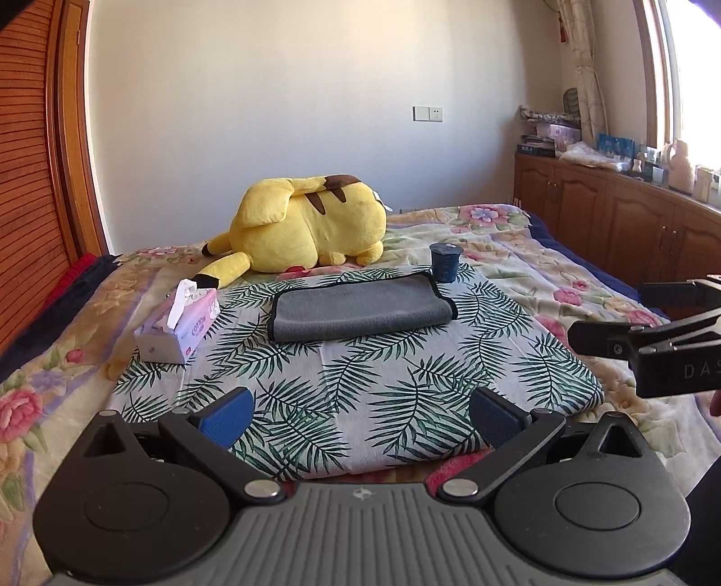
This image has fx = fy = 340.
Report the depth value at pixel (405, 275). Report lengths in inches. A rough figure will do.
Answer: That's 27 inches.
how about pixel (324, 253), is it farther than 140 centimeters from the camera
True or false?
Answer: False.
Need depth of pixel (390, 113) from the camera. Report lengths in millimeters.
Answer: Close to 1543 millimeters.
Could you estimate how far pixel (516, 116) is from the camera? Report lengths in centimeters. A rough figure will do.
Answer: 162 centimeters or so.
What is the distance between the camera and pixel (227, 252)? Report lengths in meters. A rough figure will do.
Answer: It's roughly 0.90 meters from the lens.
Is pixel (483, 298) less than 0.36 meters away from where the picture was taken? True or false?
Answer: False.
